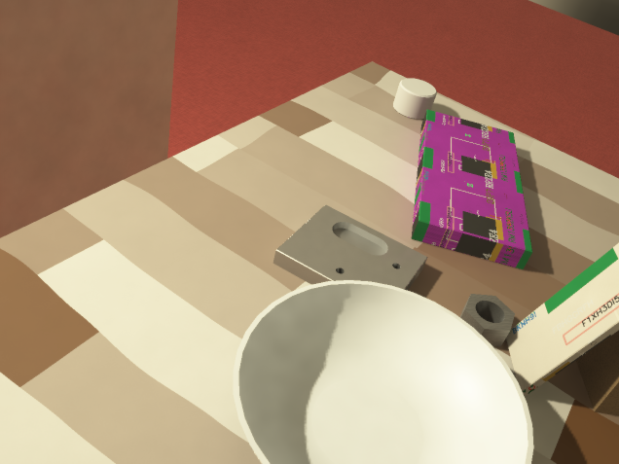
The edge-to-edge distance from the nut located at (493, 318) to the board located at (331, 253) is 4.0 cm.
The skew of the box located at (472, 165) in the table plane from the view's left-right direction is 79°.
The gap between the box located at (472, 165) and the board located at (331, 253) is 2.7 cm.
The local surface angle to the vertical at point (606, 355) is 0°.
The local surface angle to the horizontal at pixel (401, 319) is 54°.
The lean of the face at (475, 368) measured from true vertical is 33°.
